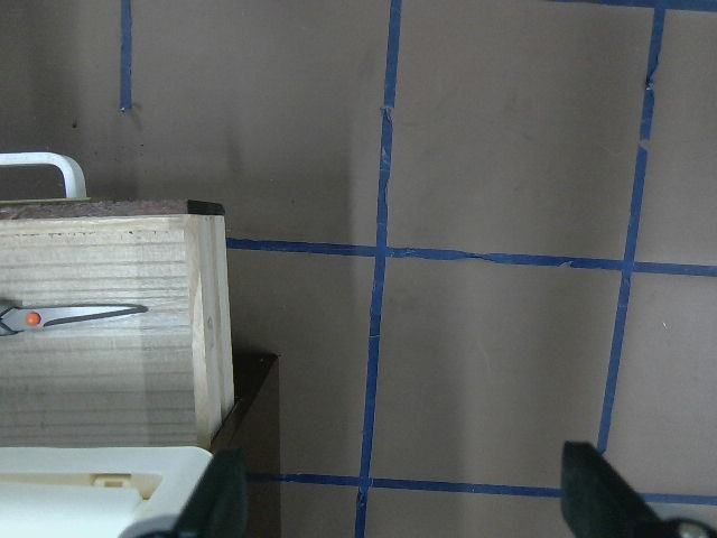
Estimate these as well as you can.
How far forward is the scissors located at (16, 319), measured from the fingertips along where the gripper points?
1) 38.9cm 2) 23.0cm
2) 23.0cm
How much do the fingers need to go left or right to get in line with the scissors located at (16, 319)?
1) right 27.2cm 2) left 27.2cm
2) left 27.2cm
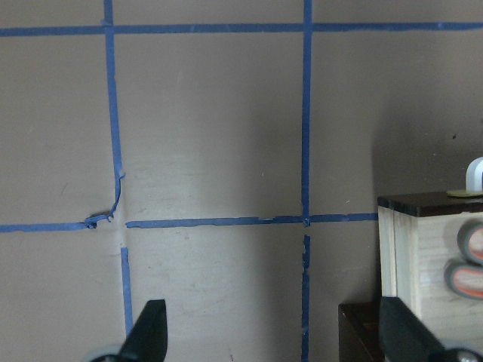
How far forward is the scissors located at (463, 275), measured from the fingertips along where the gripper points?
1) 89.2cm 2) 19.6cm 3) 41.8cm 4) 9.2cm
2) 19.6cm
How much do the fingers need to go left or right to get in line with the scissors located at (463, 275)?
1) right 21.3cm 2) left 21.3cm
1) right 21.3cm
